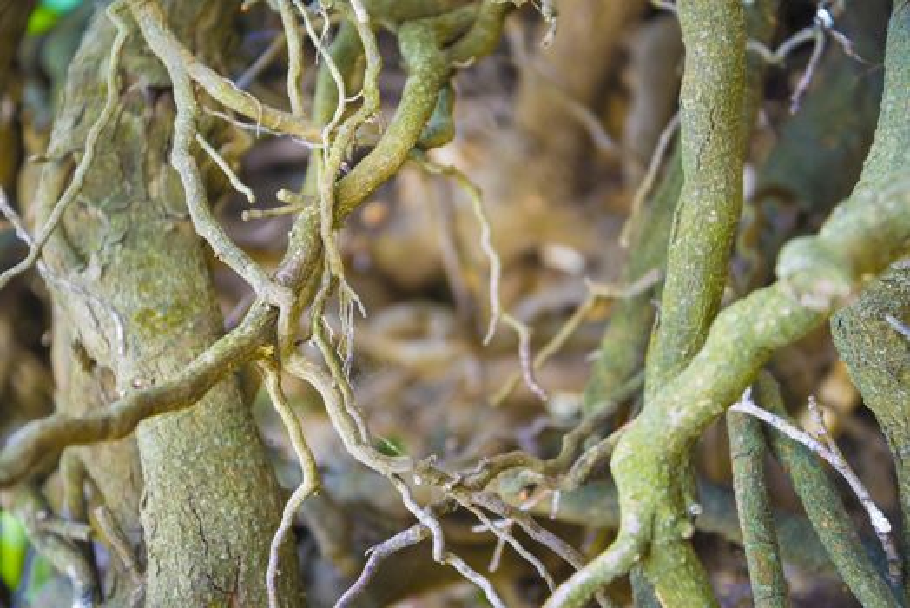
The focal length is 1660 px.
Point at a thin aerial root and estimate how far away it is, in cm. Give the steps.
Location: (837, 464)
Edge pixels: (751, 389), (900, 579)
Apparent size = √((900 − 751)² + (579 − 389)²) = 241 px
True size ≈ 20.6 cm
Distance from the camera = focal length × true size / apparent size = 1660 × 20.6 / 241 = 141.9 cm
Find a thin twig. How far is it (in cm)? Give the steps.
Location: (226, 169)
Edge pixels: (197, 134), (254, 202)
Apparent size = √((254 − 197)² + (202 − 134)²) = 89 px
True size ≈ 8.0 cm
Distance from the camera = focal length × true size / apparent size = 1660 × 8.0 / 89 = 149.2 cm
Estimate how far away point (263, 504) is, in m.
1.569
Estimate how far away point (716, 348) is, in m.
1.252
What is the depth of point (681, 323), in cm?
149.9
